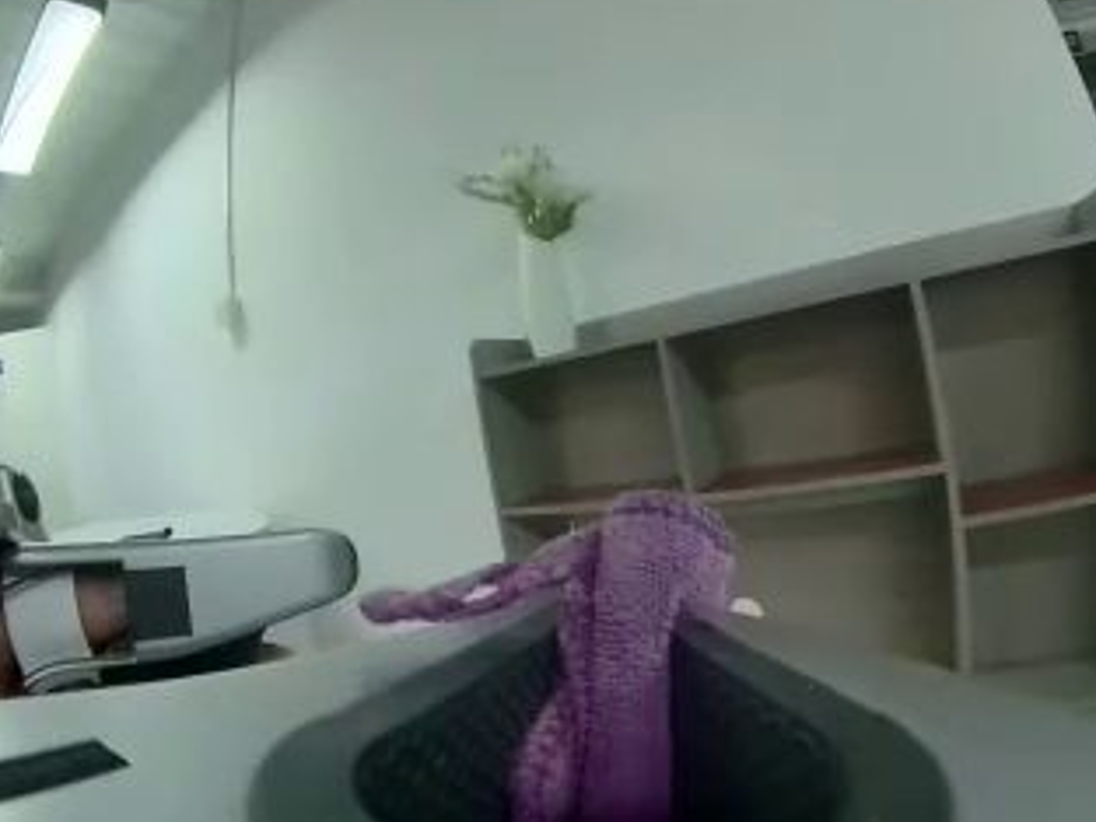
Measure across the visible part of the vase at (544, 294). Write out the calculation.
Actual span: about 16.5 cm
Edge pixels: (539, 244), (552, 355)
Apparent span = sqrt((552 - 539)^2 + (355 - 244)^2) = 112 px
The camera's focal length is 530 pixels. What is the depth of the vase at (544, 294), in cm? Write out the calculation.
Distance = focal length * actual span / apparent span = 530 * 16.5 / 112 = 78.1 cm
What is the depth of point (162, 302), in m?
1.592
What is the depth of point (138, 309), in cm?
171.8
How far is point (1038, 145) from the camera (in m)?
0.577
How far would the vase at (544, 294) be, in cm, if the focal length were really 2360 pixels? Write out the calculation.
Distance = focal length * actual span / apparent span = 2360 * 16.5 / 112 = 347.7 cm
